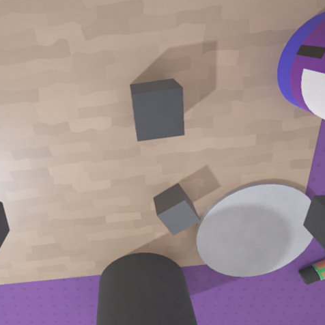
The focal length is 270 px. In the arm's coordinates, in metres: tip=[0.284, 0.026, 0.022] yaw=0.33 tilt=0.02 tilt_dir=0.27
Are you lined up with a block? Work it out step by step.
Block: at (157, 109)
Going straight down, the gripper lands at: (139, 130)
Gap right in the image ≈ 0.011 m
Gap up in the image ≈ 0.013 m
Image right, in the arm's axes = (cos(yaw), sin(yaw)) = (cos(0.33), sin(0.33)) = (0.946, 0.324)
Image up, in the arm's axes = (-sin(yaw), cos(yaw)) = (-0.324, 0.946)
Move = gap right × image right + gap up × image up = 0.011 × (0.946, 0.324) + 0.013 × (-0.324, 0.946) = (0.006, 0.016) m
Target = tip + move = (0.284, 0.026) + (0.006, 0.016) = (0.290, 0.042) m
Distance to move = √(0.006² + 0.016²) = 0.017 m
Lined up (within 0.02 m)? 0.017 < 0.02, so yes
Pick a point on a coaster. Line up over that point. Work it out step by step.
Coaster: at (254, 229)
Going straight down, the gripper lands at: (139, 130)
Gap right in the image ≈ 0.099 m
Gap up in the image ≈ -0.100 m
Image right, in the arm's axes = (cos(yaw), sin(yaw)) = (cos(0.33), sin(0.33)) = (0.946, 0.324)
Image up, in the arm's axes = (-sin(yaw), cos(yaw)) = (-0.324, 0.946)
Move = gap right × image right + gap up × image up = 0.099 × (0.946, 0.324) + (-0.100) × (-0.324, 0.946) = (0.126, -0.063) m
Target = tip + move = (0.284, 0.026) + (0.126, -0.063) = (0.410, -0.037) m
Distance to move = √(0.126² + (-0.063)²) = 0.141 m
Lined up to begin with (within 0.02 m)? 0.141 ≥ 0.02, so no
